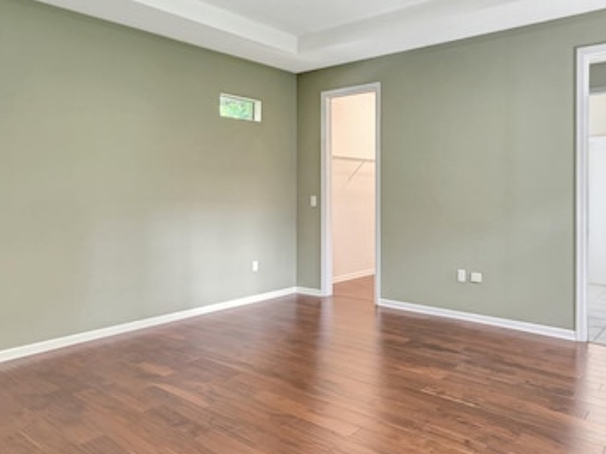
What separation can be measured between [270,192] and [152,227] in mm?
1479

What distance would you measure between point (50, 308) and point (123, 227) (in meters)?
0.83

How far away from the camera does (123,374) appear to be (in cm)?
365

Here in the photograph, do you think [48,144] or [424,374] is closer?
[424,374]

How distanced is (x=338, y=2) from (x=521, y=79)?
1759 millimetres

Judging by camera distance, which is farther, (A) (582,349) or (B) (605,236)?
(B) (605,236)

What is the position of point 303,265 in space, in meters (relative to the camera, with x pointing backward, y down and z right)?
(-6.13, 0.46, 0.04)

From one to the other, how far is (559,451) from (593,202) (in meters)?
4.50

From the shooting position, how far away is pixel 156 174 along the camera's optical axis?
481 cm

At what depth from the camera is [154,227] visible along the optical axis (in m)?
4.84

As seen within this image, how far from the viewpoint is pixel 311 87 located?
5.83 meters

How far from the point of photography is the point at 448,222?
4710 mm

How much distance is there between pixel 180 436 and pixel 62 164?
100 inches

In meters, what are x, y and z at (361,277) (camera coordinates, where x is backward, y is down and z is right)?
(-7.24, 0.73, 0.89)

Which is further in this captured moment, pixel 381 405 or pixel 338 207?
pixel 338 207

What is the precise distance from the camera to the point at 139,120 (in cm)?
466

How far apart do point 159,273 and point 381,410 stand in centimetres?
280

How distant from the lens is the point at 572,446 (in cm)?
230

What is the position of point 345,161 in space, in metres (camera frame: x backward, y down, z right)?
(-6.92, -0.95, 0.64)

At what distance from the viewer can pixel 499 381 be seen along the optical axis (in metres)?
3.14

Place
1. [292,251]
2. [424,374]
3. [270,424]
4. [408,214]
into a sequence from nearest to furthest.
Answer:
[270,424]
[424,374]
[408,214]
[292,251]

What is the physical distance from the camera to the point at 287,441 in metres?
2.56

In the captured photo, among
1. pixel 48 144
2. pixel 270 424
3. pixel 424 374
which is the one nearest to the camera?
pixel 270 424
